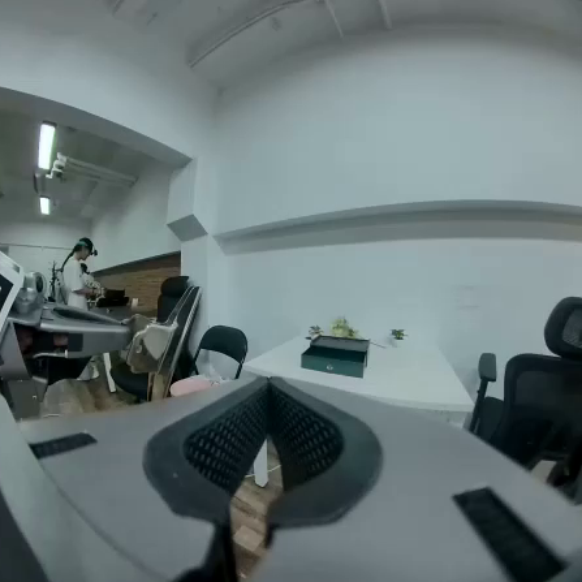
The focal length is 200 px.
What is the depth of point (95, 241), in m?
4.089
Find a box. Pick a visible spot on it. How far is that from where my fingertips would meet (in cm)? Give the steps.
Where the fingertips would meet: pixel (261, 377), depth ≈ 10.7 cm
Box: pixel (352, 349), depth ≈ 73.3 cm
Ahead = object depth - fingertip depth = 73.3 - 10.7 = 62.6 cm
Right of the fingertips ≈ 31.9 cm
Down from the fingertips ≈ 20.5 cm
Straight-line distance = √(ahead² + right² + down²) = √(62.6² + 31.9² + 20.5²) = 73.2 cm
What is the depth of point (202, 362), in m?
1.469
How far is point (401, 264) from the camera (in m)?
0.954
